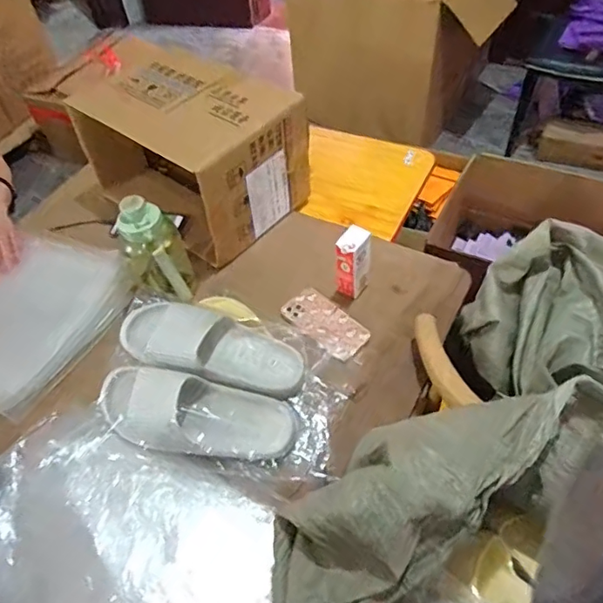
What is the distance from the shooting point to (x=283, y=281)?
1043 millimetres

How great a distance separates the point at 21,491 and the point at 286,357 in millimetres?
411

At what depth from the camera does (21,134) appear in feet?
7.551

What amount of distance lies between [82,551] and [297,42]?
1.993 m

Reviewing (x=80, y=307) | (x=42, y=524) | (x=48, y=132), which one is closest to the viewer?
(x=42, y=524)

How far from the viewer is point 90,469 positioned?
28.44 inches

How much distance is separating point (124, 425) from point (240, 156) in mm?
474

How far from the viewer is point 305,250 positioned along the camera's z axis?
104.9 cm

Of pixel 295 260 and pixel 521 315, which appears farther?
pixel 295 260

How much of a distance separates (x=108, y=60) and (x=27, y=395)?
1.809 meters

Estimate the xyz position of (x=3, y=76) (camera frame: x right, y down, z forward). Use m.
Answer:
(-1.218, -0.919, 2.109)

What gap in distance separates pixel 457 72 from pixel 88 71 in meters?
1.479

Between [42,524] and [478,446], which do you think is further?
[42,524]

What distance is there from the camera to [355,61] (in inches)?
80.78

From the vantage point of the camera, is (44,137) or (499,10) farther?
(44,137)

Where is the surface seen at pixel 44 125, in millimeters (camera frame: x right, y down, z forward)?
(-1158, -793, 2324)

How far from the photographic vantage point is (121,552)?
0.654m

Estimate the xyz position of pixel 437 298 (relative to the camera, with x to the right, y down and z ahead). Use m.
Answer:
(0.244, -0.005, 0.931)

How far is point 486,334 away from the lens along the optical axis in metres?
0.815

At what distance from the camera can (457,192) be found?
54.65 inches

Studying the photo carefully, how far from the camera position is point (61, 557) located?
65.6cm

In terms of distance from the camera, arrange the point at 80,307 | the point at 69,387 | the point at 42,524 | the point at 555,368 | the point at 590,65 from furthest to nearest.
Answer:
1. the point at 590,65
2. the point at 80,307
3. the point at 69,387
4. the point at 555,368
5. the point at 42,524

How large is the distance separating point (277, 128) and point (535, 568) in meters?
0.769
